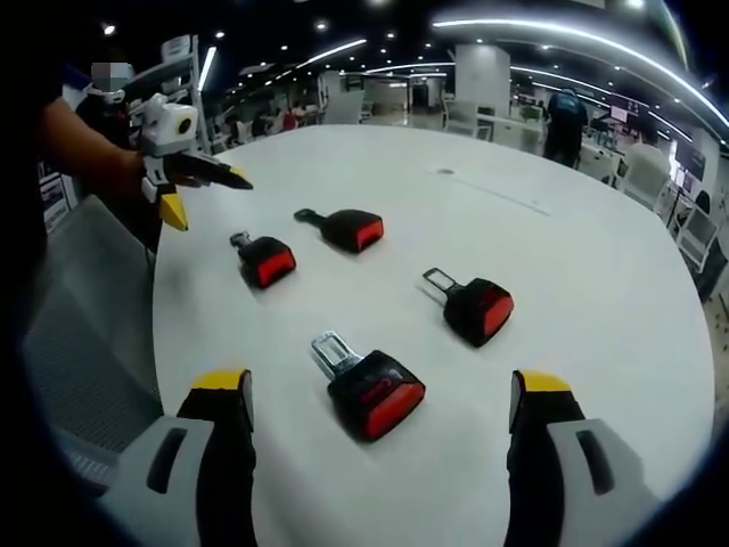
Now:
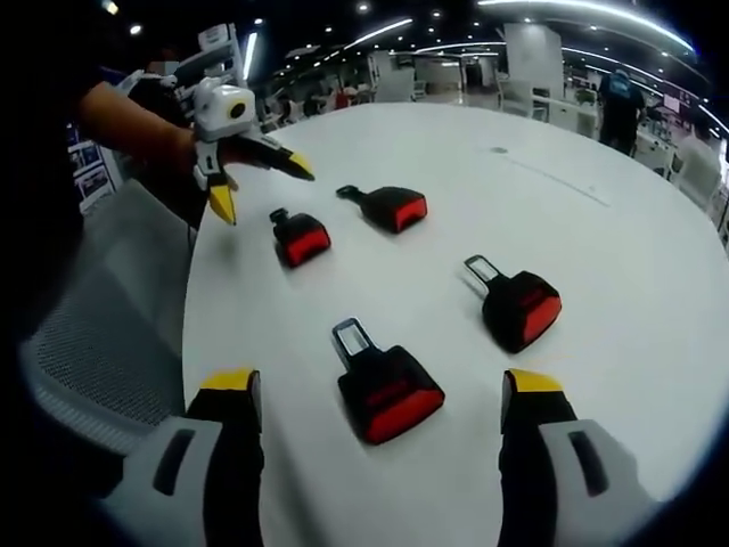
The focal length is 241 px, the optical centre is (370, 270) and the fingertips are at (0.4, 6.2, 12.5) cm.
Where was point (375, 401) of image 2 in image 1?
[368, 397]
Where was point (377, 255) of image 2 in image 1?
[340, 274]
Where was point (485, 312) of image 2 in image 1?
[447, 316]
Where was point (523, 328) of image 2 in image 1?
[483, 325]
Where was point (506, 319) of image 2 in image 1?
[467, 319]
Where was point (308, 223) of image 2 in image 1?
[273, 246]
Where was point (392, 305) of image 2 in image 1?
[362, 318]
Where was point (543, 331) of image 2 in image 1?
[500, 326]
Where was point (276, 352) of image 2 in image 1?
[257, 369]
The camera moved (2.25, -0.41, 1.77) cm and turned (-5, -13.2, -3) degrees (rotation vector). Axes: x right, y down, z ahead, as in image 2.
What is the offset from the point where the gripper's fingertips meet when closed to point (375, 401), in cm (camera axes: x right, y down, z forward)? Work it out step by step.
Match in image 1: (368, 397)
Lens distortion: noticeable, but triangulation still works here
Without the rotation = (368, 397) rotated by (5, 13.2, 3) degrees = (417, 375)
Shift in x = 417 - 375 = 42 px
Pixels from centre = 417 - 370 = 47 px
Depth = (focal length * move right - pixels from centre * move ahead) / shift = (241 * 2.25 - 47 * 1.77) / 42 = (542.25 - 83.19) / 42 = 459.06 / 42 = 10.9 cm
Right of the camera ~ 0.2 cm
Down from the camera ~ 6.6 cm
From the fingertips = (right, down, depth) - fingertips = (0.2, 6.6, 10.9) - (0.4, 6.2, 12.5) = (-0.2, 0.4, -1.6) cm
Between the fingers? yes
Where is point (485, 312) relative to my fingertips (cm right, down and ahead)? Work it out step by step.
Match in image 1: (447, 316)
Lens distortion: too large to triangulate
Estimated depth ~ 15.9 cm
Right of the camera ~ 8.4 cm
Down from the camera ~ 3.1 cm
From the fingertips = (right, down, depth) - fingertips = (8.4, 3.1, 15.9) - (0.4, 6.2, 12.5) = (8.0, -3.1, 3.4) cm
Between the fingers? no
